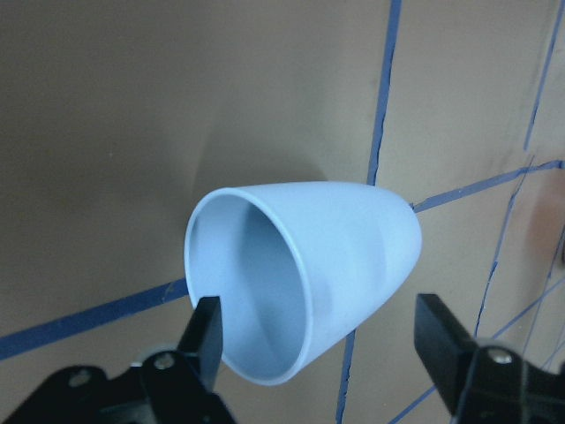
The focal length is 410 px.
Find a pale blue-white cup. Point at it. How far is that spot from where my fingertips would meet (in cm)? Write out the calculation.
Where the fingertips would meet: at (319, 311), depth ≈ 15.9 cm
Pale blue-white cup: at (301, 260), depth ≈ 13.6 cm
Ahead = object depth - fingertip depth = 13.6 - 15.9 = -2.3 cm
Right of the fingertips ≈ -0.8 cm
Down from the fingertips ≈ -2.2 cm
Straight-line distance = sqrt(ahead^2 + right^2 + down^2) = sqrt((-2.3)^2 + (-0.8)^2 + (-2.2)^2) = 3.3 cm
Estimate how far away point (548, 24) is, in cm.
36.0
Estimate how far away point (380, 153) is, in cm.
26.2
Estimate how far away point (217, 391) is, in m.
0.234
